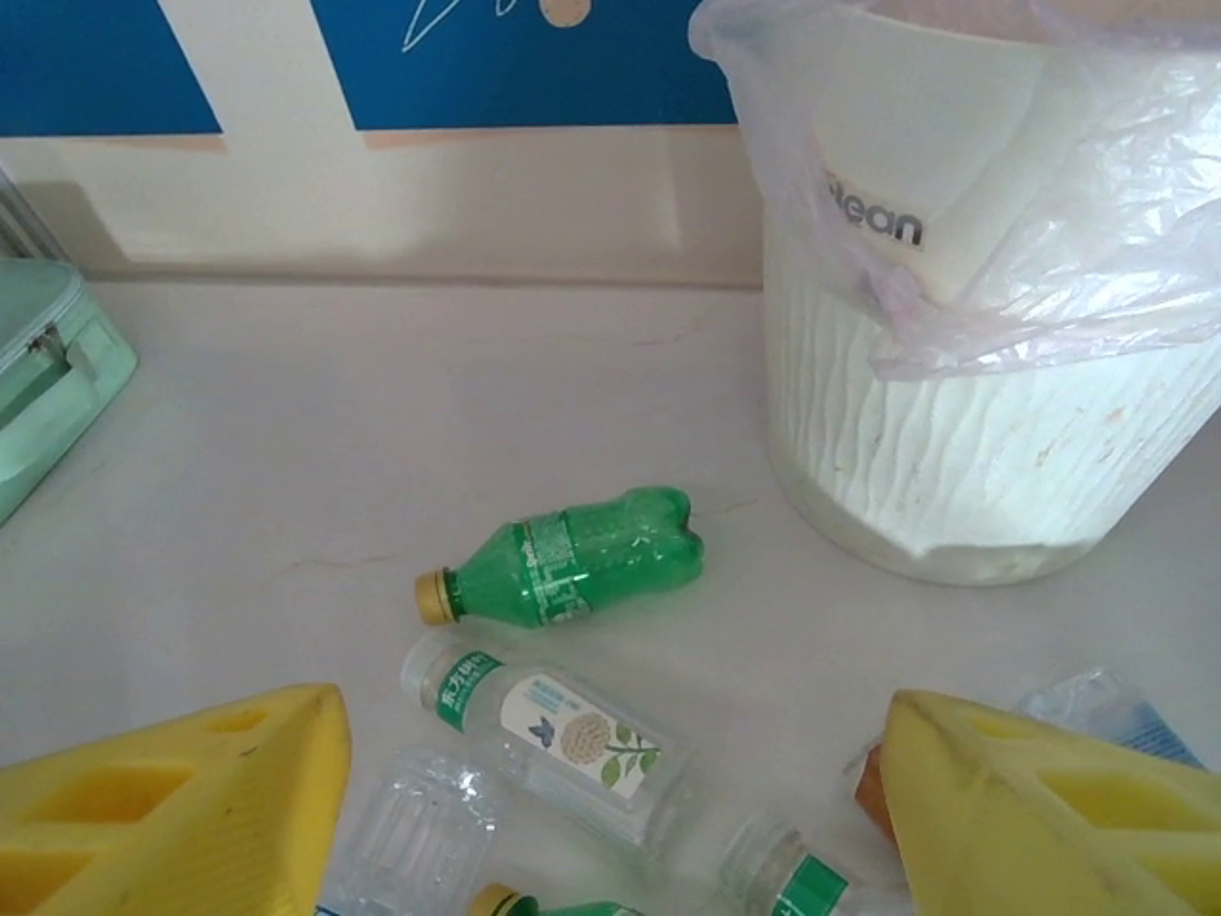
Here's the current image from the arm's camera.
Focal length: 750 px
### How wide should I open the fingers to get around the green bottle at (554, 567)? Roughly is fine. Reply in plain English.
The breadth of the green bottle at (554, 567) is about 2 inches.

### Is it the green bottle at (554, 567) or the pale green box that's closer to the camera? Reply in plain English.
Depth-wise, of the green bottle at (554, 567) and the pale green box, the nearer is the green bottle.

### What's your best estimate of how long the green bottle at (554, 567) is? Roughly is fine. Reply in plain English.
The physical length of the green bottle at (554, 567) comes to roughly 6 inches.

